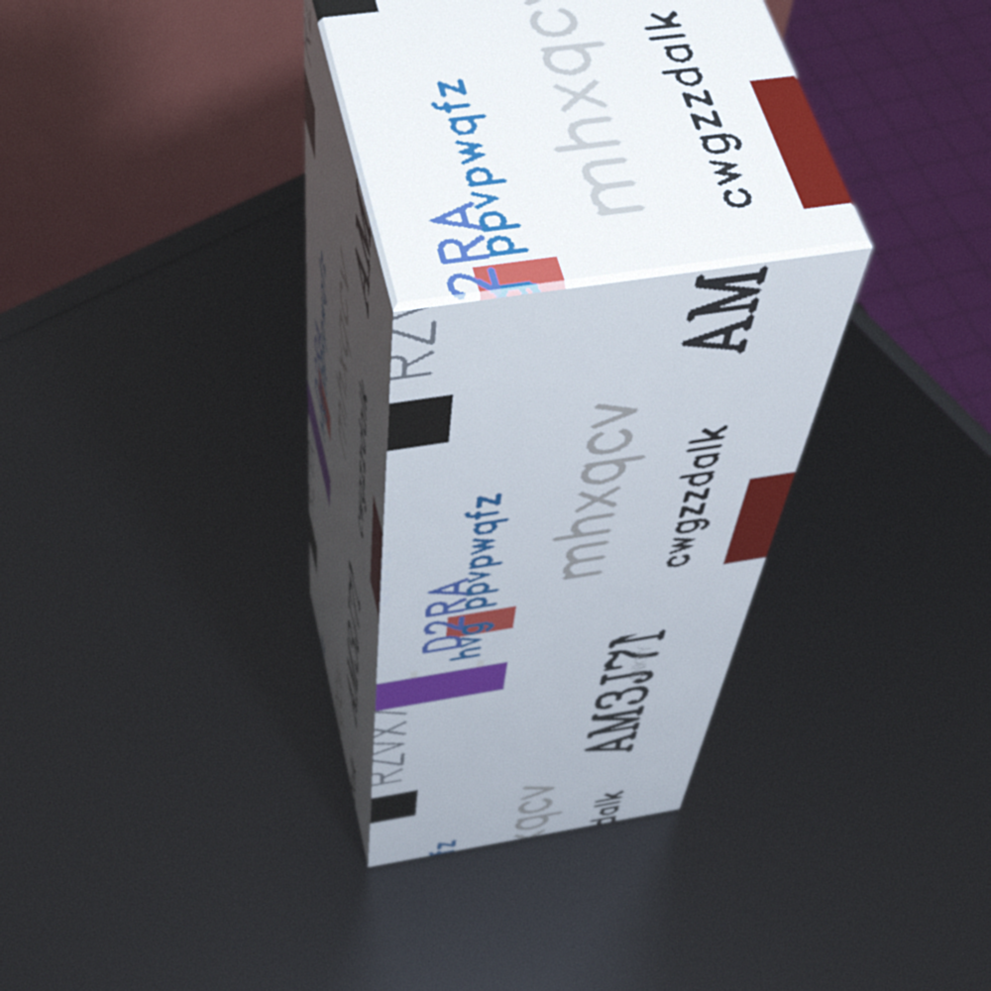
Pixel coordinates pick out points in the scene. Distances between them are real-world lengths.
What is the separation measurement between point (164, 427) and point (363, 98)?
0.693 feet

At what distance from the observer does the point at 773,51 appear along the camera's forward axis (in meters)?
0.307

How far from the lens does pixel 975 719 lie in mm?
461

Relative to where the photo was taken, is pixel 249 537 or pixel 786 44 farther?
pixel 786 44

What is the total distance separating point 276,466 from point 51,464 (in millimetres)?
55

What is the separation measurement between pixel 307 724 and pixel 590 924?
0.257 ft

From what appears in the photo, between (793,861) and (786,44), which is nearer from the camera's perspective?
(793,861)

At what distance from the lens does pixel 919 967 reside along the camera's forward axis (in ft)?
1.396

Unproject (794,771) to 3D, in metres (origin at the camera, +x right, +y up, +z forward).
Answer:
(0.068, -0.063, 0.450)

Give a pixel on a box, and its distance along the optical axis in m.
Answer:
(551, 390), 0.297 m

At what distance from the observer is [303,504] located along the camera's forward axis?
0.482m

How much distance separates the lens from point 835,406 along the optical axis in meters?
0.511

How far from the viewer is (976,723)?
0.461m

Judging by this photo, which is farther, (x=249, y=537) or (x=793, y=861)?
(x=249, y=537)

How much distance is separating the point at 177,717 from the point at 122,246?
20.17 inches

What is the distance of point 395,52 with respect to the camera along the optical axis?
0.301 m

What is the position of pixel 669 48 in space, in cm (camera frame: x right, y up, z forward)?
(2.7, 7.0, 30.6)

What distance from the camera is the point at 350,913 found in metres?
0.423
